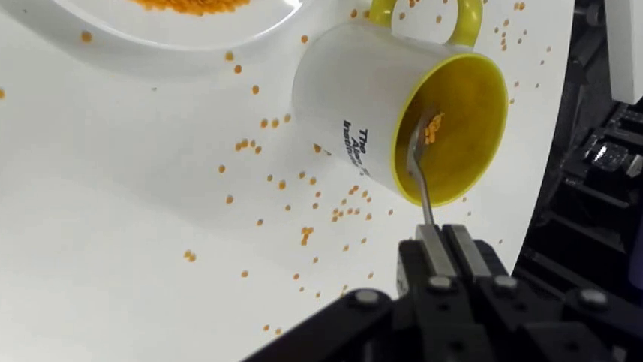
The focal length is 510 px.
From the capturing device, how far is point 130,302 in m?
0.300

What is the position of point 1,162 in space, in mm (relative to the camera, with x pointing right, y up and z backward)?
(-143, 8, -236)

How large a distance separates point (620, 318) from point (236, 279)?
262mm

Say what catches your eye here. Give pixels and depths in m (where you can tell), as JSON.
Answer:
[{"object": "metal spoon", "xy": [421, 178]}, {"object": "white mug", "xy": [356, 92], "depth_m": 0.261}, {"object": "white plate", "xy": [169, 38], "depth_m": 0.240}]

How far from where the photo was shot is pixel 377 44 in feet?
0.894

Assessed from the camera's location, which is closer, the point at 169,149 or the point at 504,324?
the point at 504,324

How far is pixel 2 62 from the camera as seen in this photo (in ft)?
0.731

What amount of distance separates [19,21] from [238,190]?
0.139 m

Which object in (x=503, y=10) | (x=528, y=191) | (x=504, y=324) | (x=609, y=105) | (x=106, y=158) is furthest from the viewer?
(x=609, y=105)

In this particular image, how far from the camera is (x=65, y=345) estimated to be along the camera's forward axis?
0.941ft

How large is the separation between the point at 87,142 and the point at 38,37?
0.051m

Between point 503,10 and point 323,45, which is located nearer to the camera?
point 323,45

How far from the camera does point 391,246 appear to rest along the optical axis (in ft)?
1.370

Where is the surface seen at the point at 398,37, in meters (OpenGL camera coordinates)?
(0.042, 0.077, -0.277)

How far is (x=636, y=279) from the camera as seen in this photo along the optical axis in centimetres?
127.5

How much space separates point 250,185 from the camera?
1.039 ft

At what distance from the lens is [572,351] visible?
0.093 m
